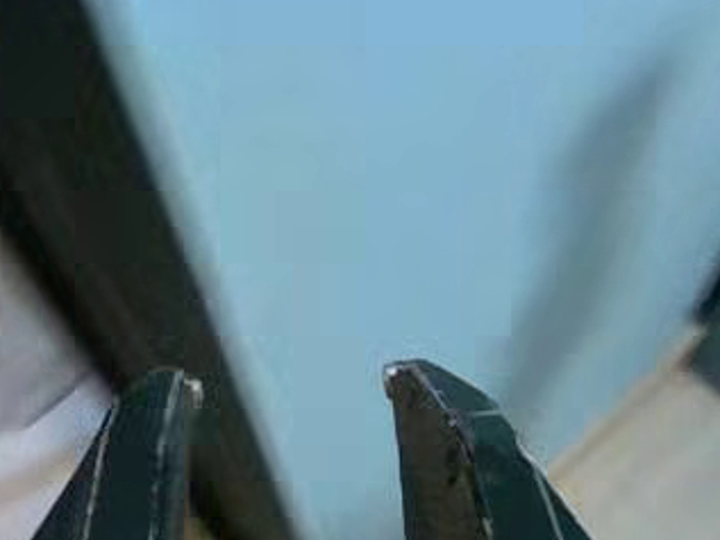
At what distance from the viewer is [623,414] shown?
855 millimetres

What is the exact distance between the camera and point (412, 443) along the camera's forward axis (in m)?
0.104

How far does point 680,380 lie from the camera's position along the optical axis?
2.886 ft

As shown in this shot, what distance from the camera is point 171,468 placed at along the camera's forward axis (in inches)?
3.14

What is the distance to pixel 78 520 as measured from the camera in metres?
0.075

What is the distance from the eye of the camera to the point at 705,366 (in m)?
0.880
